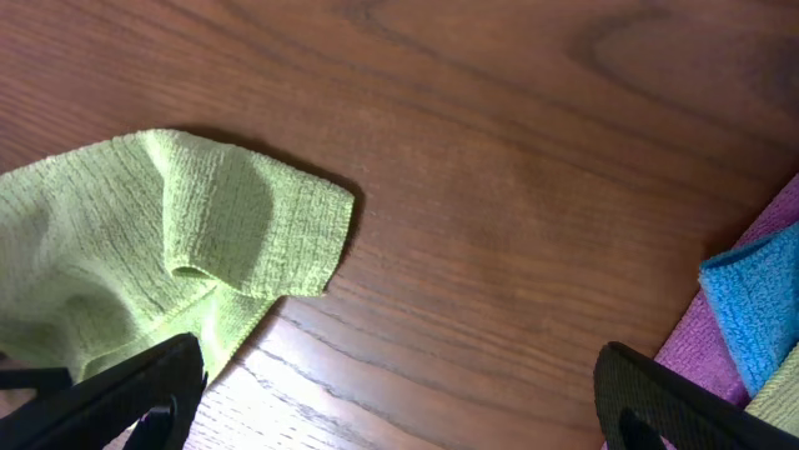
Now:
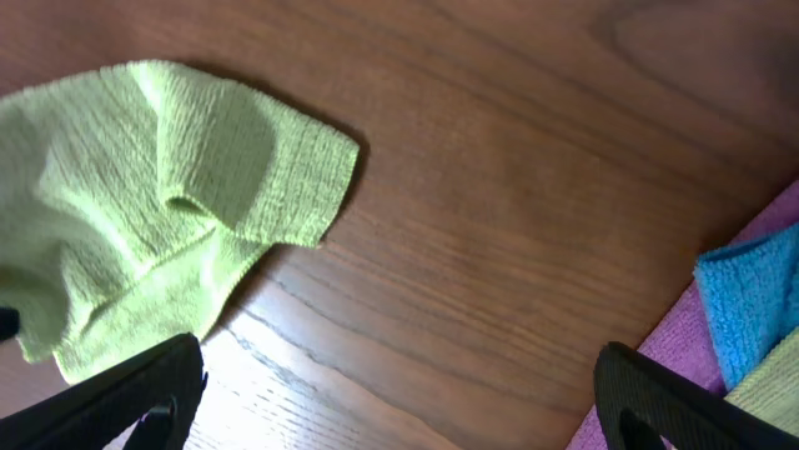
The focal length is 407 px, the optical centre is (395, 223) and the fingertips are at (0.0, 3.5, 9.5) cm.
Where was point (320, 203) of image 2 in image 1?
[320, 255]
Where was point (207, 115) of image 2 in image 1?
[208, 184]
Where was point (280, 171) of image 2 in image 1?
[280, 229]
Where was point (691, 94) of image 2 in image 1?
[674, 104]
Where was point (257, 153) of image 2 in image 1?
[258, 213]
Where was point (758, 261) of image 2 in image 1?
[761, 264]
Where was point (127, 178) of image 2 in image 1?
[136, 243]
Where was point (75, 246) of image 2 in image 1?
[86, 307]
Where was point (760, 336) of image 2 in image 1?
[775, 340]
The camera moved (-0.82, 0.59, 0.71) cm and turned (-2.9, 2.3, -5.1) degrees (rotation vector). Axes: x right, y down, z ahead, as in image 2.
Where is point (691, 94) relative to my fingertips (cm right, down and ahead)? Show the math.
In image 1: (674, 104)
Lens distortion: small
Corrected for the turn = (674, 104) rotated by (2.9, -2.3, 5.1) degrees = (665, 109)
Shift in x = 665 - 691 = -26 px
Pixels from centre = 665 - 395 = 270 px
Depth = (focal length * move right - pixels from centre * move ahead) / shift = (407 * (-0.82) - 270 * 0.71) / (-26) = (-333.74 - 191.7) / (-26) = -525.44 / (-26) = 20.2 cm
Right of the camera: about 14.9 cm
Down from the camera: about -6.5 cm
Offset = (right, down, depth) - fingertips = (14.9, -6.5, 20.2) - (0.0, 3.5, 9.5) = (14.9, -10.0, 10.7) cm
Would closing now pinch that exact spot? no
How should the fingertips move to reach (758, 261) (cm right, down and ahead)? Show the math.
In image 1: (761, 264)
Lens distortion: small
Corrected for the turn = (761, 264) rotated by (2.9, -2.3, 5.1) degrees = (727, 273)
Shift in x = 727 - 758 = -31 px
Pixels from centre = 727 - 395 = 332 px
Depth = (focal length * move right - pixels from centre * move ahead) / shift = (407 * (-0.82) - 332 * 0.71) / (-31) = (-333.74 - 235.72) / (-31) = -569.46 / (-31) = 18.4 cm
Right of the camera: about 16.6 cm
Down from the camera: about 1.8 cm
Offset = (right, down, depth) - fingertips = (16.6, 1.8, 18.4) - (0.0, 3.5, 9.5) = (16.6, -1.7, 8.9) cm
Would closing now pinch that exact spot? no
